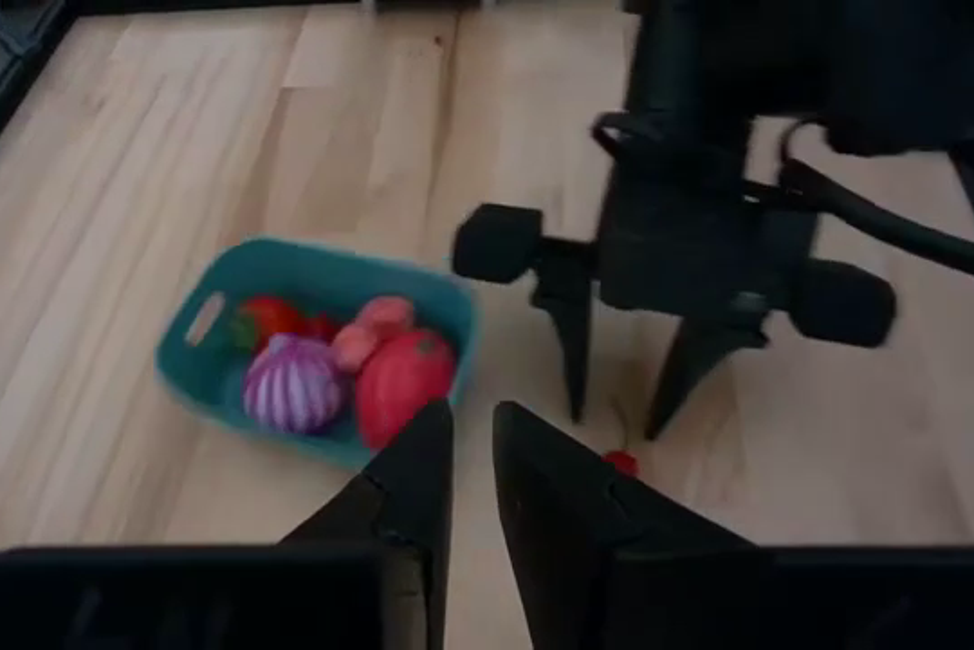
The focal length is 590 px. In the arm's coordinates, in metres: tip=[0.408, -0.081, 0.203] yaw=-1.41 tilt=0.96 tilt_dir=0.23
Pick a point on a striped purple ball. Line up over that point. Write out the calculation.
Striped purple ball: at (294, 385)
Spot straight below the gripper: (479, 616)
Error right in the image ≈ -0.090 m
Error up in the image ≈ 0.103 m
Image right, in the arm's axes = (cos(yaw), sin(yaw)) = (cos(-1.41), sin(-1.41)) = (0.160, -0.987)
Image up, in the arm's axes = (-sin(yaw), cos(yaw)) = (0.987, 0.160)
Move = error right * image right + error up * image up = -0.090 * (0.160, -0.987) + 0.103 * (0.987, 0.160) = (0.087, 0.105) m
Goal = tip + move = (0.408, -0.081) + (0.087, 0.105) = (0.495, 0.024) m
Distance to move = sqrt(0.087^2 + 0.105^2) = 0.136 m
Already lined up (within 0.02 m)? 0.136 >= 0.02, so no
